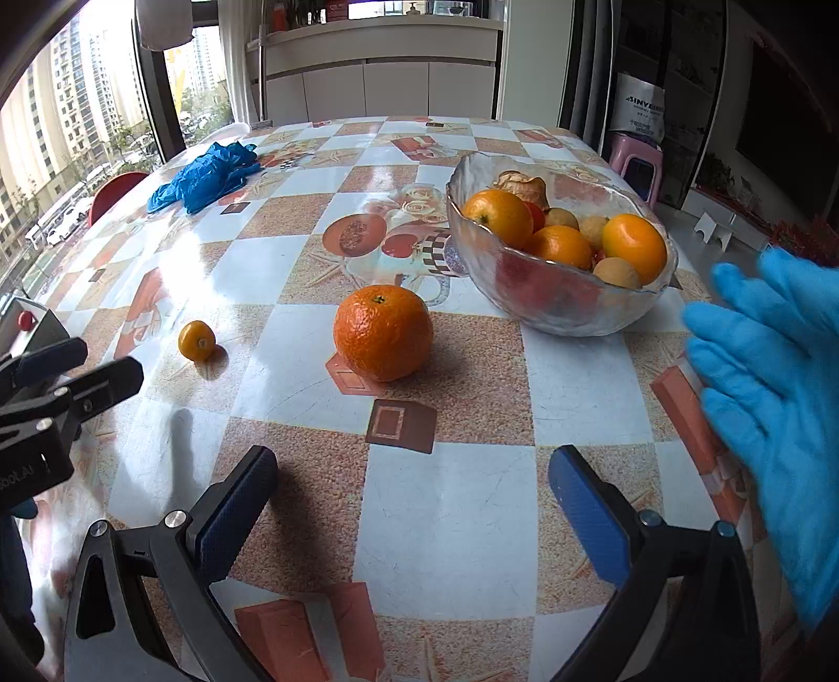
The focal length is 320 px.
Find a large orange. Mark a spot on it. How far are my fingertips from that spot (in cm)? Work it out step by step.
Where the fingertips would meet: pixel (414, 447), depth ≈ 12.9 cm
Large orange: pixel (383, 332), depth ≈ 11.1 cm
Forward = object depth − fingertip depth = 11.1 − 12.9 = -1.8 cm
Right of the fingertips ≈ -1.1 cm
Down from the fingertips ≈ -4.5 cm
Distance = √(forward² + right² + down²) = √((-1.8)² + (-1.1)² + (-4.5)²) = 5.0 cm
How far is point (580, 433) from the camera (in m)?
0.12
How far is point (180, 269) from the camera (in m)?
0.19
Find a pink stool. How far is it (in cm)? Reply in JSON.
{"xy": [636, 162], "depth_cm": 101.5}
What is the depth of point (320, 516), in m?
0.10
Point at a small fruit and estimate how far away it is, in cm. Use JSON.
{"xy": [196, 339], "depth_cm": 13.0}
